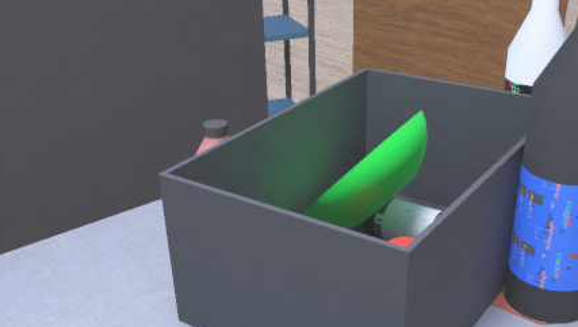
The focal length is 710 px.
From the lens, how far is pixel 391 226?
2.722 ft

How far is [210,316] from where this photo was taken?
69.8 centimetres

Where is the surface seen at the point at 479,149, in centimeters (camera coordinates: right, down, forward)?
(23.4, -1.7, 87.8)

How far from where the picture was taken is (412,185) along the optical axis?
0.956m

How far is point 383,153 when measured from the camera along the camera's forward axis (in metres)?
0.709

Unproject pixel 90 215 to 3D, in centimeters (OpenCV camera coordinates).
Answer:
(-34.7, 9.1, 123.4)

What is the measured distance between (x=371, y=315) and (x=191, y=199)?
0.198 meters

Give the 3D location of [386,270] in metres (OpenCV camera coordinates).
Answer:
(0.075, 0.083, 0.541)

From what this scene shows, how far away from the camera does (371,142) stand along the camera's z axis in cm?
97.0

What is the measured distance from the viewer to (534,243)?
27.01 inches

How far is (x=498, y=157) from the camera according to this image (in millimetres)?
866

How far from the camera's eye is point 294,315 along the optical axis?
62.3cm

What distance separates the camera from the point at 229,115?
4.446 ft
